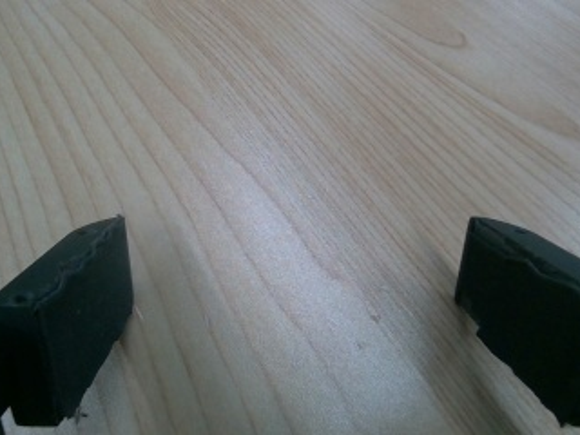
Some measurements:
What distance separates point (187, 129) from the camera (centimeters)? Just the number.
12.3
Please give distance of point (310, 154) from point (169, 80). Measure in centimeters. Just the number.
5.7
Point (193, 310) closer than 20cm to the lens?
yes
